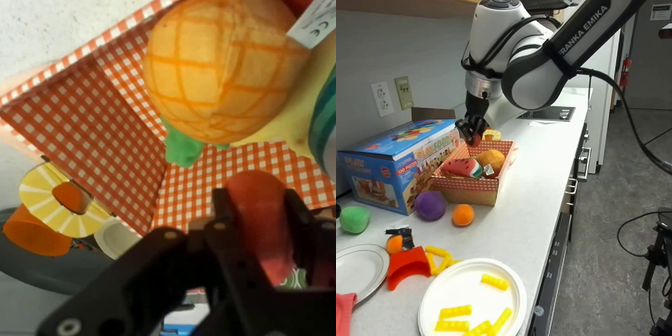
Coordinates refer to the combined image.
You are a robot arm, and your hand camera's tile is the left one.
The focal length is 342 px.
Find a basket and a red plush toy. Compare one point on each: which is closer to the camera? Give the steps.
Basket: pixel (83, 135), depth ≈ 28.8 cm
Red plush toy: pixel (258, 200), depth ≈ 15.3 cm
Depths: 15.3 < 28.8
Answer: red plush toy
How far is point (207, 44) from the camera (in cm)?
15.7
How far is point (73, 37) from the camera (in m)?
0.296
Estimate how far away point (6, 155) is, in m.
0.431
